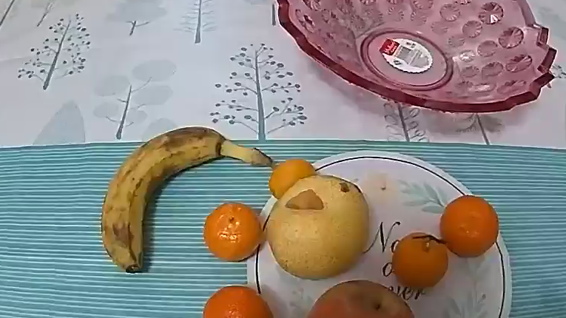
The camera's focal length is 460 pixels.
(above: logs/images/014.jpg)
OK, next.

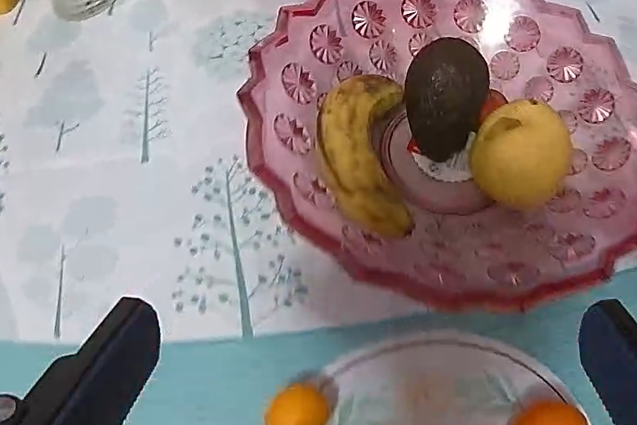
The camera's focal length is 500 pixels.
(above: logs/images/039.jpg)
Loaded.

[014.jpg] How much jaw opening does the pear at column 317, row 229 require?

7.2 cm

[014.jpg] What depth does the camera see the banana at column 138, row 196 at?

32.8 cm

